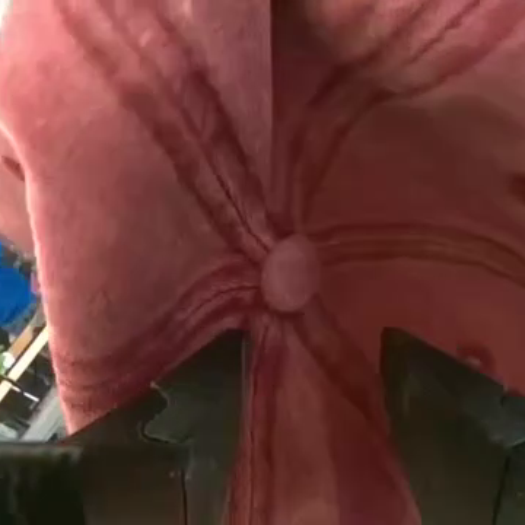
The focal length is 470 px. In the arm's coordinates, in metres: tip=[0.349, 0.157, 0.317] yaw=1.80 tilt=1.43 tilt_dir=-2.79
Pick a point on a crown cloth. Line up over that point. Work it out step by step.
Crown cloth: pixel (299, 365)
Where the gripper would land: (317, 349)
Offset right in the image ≈ -0.004 m
Offset up in the image ≈ -0.004 m
Image right, in the arm's axes = (cos(yaw), sin(yaw)) = (cos(1.80), sin(1.80)) = (-0.227, 0.974)
Image up, in the arm's axes = (-sin(yaw), cos(yaw)) = (-0.974, -0.227)
Move = offset right × image right + offset up × image up = -0.004 × (-0.227, 0.974) + (-0.004) × (-0.974, -0.227) = (0.005, -0.003) m
Goal = tip + move = (0.349, 0.157) + (0.005, -0.003) = (0.354, 0.154) m
Length of the move = √(0.005² + (-0.003)²) = 0.006 m
Lined up before moving (within 0.02 m)? 0.006 < 0.02, so yes
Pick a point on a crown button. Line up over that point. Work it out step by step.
Crown button: pixel (289, 273)
Where the gripper would land: (317, 349)
Offset right in the image ≈ 0.006 m, ignoring height (the point only appears left of the landing spot because of the viewpoint)
Offset up in the image ≈ 0.006 m
Image right, in the arm's axes = (cos(yaw), sin(yaw)) = (cos(1.80), sin(1.80)) = (-0.227, 0.974)
Image up, in the arm's axes = (-sin(yaw), cos(yaw)) = (-0.974, -0.227)
Move = offset right × image right + offset up × image up = 0.006 × (-0.227, 0.974) + 0.006 × (-0.974, -0.227) = (-0.007, 0.004) m
Goal = tip + move = (0.349, 0.157) + (-0.007, 0.004) = (0.342, 0.161) m
Length of the move = √((-0.007)² + 0.004²) = 0.008 m
Lined up before moving (within 0.02 m)? 0.008 < 0.02, so yes
